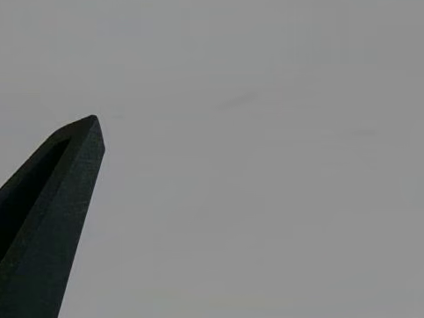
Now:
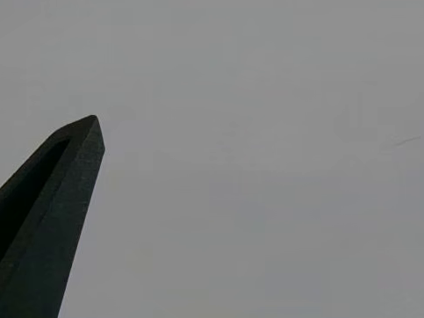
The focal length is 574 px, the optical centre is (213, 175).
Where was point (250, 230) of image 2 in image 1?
[124, 218]
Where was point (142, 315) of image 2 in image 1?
hidden
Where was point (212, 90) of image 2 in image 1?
[93, 54]
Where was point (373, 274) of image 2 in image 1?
[241, 269]
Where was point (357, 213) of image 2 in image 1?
[231, 204]
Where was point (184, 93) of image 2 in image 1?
[63, 57]
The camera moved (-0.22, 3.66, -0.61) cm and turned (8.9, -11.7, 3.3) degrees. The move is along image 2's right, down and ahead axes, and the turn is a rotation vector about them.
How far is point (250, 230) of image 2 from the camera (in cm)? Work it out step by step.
Same point in image 1: (124, 218)
Lens distortion: small
Without the rotation = (124, 218) rotated by (-8.9, 11.7, -3.3) degrees = (247, 311)
Disparity in y = 311 − 230 = 81 px
Pixels from centre = 311 − 175 = 136 px
Depth = (focal length × move down − pixels from centre × move ahead) ÷ disparity = (574 × 3.66 − 136 × (-0.61)) ÷ 81 = (2100.84 − (-82.96)) ÷ 81 = 2183.8 ÷ 81 = 27.0 cm
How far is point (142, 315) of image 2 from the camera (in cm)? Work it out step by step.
Same point in image 1: hidden, so can't triangulate
Estimated depth ≈ 24.0 cm
